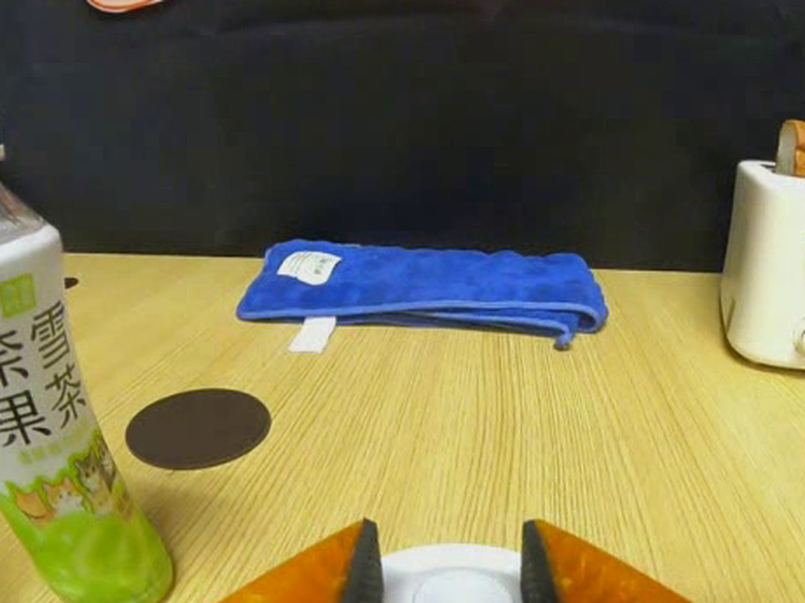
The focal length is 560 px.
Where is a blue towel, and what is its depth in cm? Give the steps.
Location: (325, 278)
Opposite edges: (260, 273), (605, 305)
Apparent span = √((605 − 260)² + (305 − 273)²) = 346 px
Real span ≈ 34.4 cm
Distance = focal length × real span / apparent span = 560 × 34.4 / 346 = 55.7 cm
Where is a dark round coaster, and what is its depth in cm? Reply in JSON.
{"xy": [201, 427], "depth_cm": 31.8}
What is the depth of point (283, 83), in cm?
59.6
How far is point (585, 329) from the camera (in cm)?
48.1
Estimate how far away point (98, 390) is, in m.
0.355
